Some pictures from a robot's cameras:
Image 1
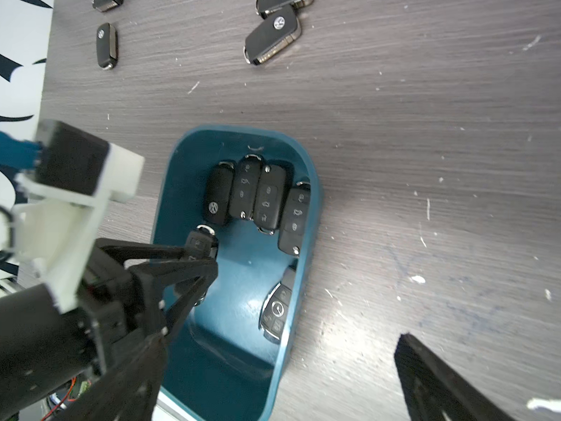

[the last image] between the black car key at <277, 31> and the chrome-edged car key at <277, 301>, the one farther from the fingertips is the black car key.
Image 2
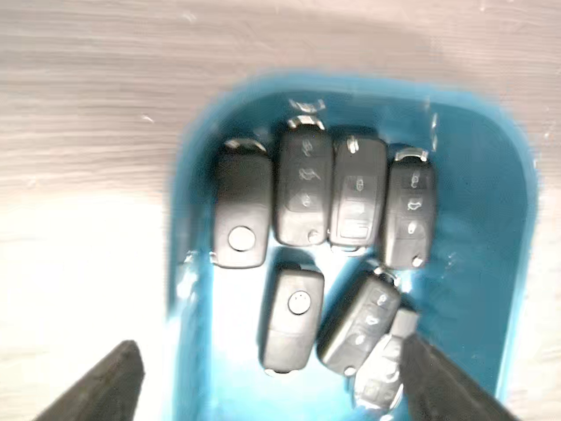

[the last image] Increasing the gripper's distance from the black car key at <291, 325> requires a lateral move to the left.
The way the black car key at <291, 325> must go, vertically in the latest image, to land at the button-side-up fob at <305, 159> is up.
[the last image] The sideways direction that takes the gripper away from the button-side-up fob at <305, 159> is left.
